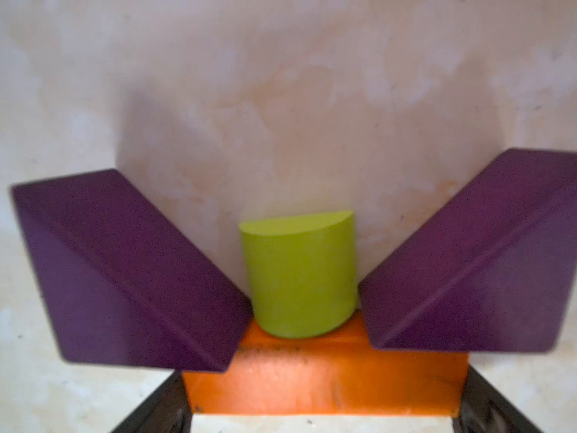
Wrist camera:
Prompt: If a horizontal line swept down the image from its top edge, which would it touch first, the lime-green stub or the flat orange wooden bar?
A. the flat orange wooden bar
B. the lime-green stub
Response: B. the lime-green stub

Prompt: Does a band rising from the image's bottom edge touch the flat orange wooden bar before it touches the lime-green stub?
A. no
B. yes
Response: B. yes

